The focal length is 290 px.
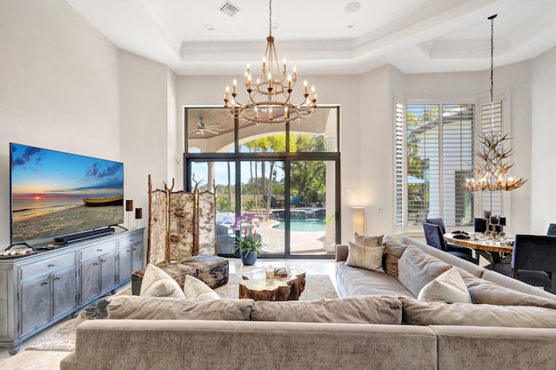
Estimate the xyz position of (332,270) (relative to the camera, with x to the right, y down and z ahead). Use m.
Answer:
(0.97, 1.51, 5.09)

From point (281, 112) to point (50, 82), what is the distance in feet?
12.5

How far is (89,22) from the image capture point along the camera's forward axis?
4.26 metres

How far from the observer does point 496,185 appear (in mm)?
4151

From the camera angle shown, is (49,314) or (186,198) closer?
(49,314)

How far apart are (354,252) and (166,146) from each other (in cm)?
379

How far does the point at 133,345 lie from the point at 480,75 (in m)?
6.95

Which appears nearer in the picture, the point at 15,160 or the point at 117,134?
the point at 15,160

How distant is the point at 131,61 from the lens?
5.14 metres

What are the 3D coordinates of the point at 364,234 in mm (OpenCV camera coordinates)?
(1683, 969, 5596)

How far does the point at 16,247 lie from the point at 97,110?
2.32 m

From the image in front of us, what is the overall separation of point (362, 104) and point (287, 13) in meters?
2.35

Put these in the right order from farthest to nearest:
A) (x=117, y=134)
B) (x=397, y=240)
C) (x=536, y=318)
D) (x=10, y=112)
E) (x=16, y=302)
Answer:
(x=117, y=134), (x=397, y=240), (x=10, y=112), (x=16, y=302), (x=536, y=318)

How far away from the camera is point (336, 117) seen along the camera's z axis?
593 cm

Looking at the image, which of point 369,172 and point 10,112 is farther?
point 369,172

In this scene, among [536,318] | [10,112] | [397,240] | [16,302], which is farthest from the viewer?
[397,240]

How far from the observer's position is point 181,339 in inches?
57.2

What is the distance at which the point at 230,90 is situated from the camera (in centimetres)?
575

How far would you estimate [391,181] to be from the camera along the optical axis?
5.40 metres

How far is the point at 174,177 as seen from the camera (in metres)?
5.68

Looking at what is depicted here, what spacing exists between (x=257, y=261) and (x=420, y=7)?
502 cm

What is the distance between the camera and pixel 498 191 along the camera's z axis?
5.38 m

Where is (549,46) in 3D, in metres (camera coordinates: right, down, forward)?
(4.48, -2.28, 4.72)
